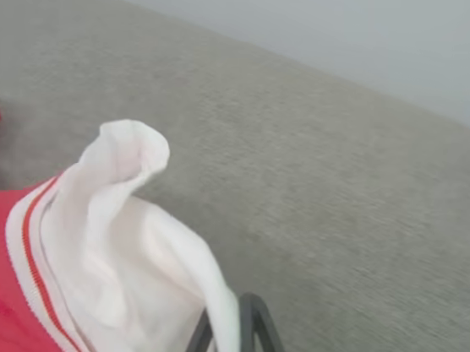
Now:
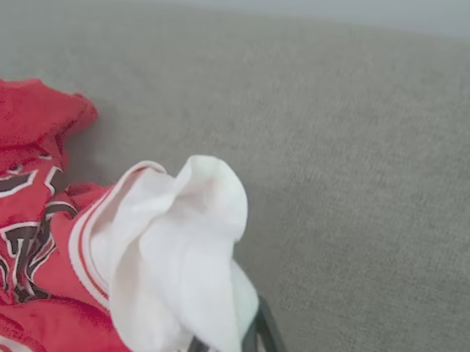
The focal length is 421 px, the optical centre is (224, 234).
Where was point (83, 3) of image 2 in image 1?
[143, 52]
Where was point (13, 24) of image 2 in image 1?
[57, 54]
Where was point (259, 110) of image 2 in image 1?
[346, 225]
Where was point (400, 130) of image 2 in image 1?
out of view
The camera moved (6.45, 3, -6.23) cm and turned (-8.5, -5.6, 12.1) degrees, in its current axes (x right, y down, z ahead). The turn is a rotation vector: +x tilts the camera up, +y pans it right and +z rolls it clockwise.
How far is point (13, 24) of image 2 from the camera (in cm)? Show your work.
In image 1: (57, 54)
Lens distortion: small
Without the rotation = (57, 54) rotated by (8.5, 5.6, -12.1) degrees = (52, 21)
Shift in x = 52 − 13 = 39 px
Pixels from centre = 52 − 224 = -172 px
Depth = (focal length × move right − pixels from centre × move ahead) ÷ shift = (421 × 6.45 − (-172) × (-6.23)) ÷ 39 = (2715.45 − 1071.56) ÷ 39 = 1643.89 ÷ 39 = 42.2 cm
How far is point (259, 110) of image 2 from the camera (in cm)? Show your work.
In image 1: (346, 225)
Lens distortion: small
Without the rotation = (346, 225) rotated by (8.5, 5.6, -12.1) degrees = (383, 129)
Shift in x = 383 − 259 = 124 px
Pixels from centre = 383 − 224 = 159 px
Depth = (focal length × move right − pixels from centre × move ahead) ÷ shift = (421 × 6.45 − 159 × (-6.23)) ÷ 124 = (2715.45 − (-990.57)) ÷ 124 = 3706.02 ÷ 124 = 29.9 cm
